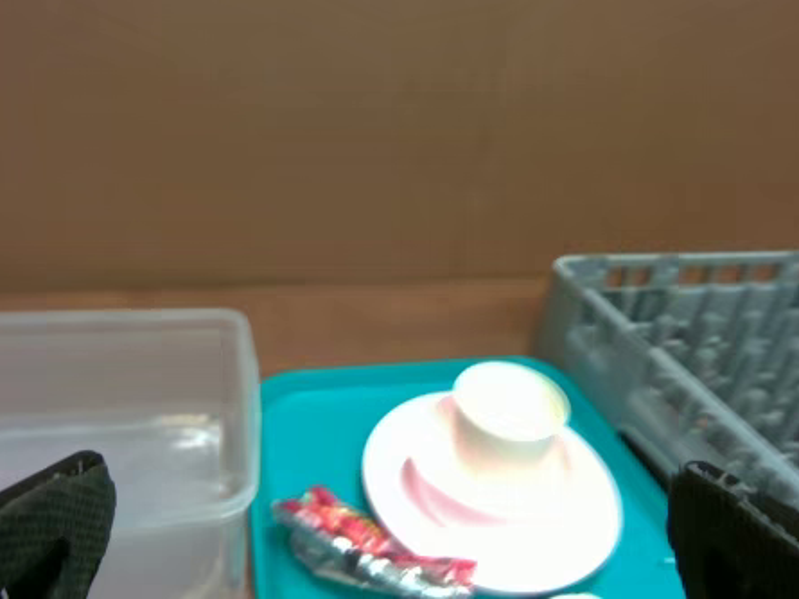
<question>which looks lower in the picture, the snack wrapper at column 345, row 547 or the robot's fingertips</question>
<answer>The snack wrapper at column 345, row 547.</answer>
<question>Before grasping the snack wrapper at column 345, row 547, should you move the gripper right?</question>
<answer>Nope.</answer>
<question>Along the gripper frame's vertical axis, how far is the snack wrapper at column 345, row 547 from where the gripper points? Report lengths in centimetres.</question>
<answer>23.4 centimetres down.</answer>
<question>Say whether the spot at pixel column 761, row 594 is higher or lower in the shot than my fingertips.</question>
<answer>Lower.</answer>
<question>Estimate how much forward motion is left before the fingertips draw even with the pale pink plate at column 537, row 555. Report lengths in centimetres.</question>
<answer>Roughly 19.6 centimetres.</answer>
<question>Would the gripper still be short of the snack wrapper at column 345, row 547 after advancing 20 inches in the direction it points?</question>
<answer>Nope.</answer>
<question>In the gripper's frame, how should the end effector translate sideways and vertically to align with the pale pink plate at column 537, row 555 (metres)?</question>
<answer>0.096 metres to the right, 0.265 metres down.</answer>
